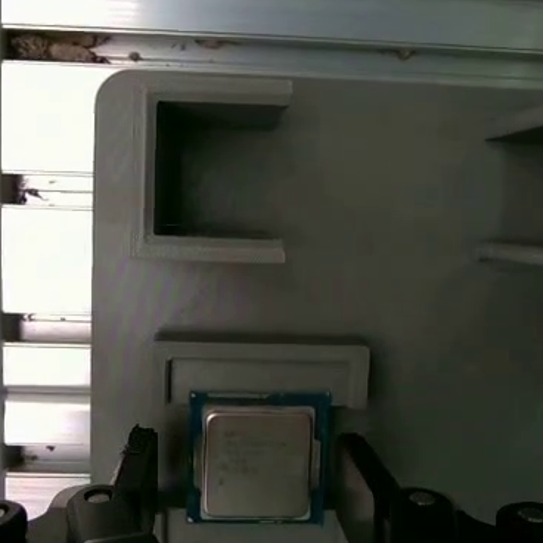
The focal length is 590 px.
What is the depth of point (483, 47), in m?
0.167
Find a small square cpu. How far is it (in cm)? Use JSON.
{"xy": [257, 443], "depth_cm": 15.4}
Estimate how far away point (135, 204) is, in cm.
12.4
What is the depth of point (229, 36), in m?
0.164
